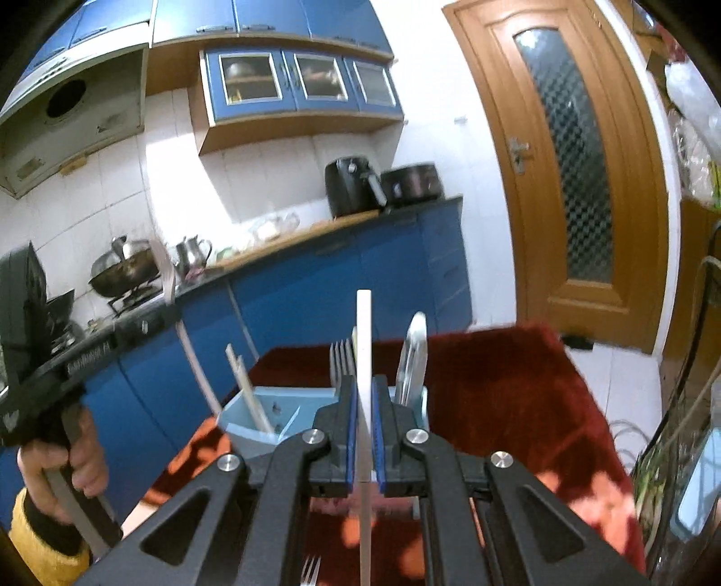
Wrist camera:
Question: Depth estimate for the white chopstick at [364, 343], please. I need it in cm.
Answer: It's 13.0 cm away.

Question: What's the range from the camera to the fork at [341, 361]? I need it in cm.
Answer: That's 24.2 cm.

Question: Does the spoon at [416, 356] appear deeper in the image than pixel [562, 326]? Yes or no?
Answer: no

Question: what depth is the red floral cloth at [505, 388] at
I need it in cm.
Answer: About 31.1 cm.

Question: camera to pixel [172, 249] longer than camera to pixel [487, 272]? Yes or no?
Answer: no

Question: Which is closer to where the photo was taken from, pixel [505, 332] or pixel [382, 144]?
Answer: Pixel [505, 332], it seems.

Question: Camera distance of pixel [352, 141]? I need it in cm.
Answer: 146.7 cm from the camera.

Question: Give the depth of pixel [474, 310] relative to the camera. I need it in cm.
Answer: Maybe 162.0 cm.

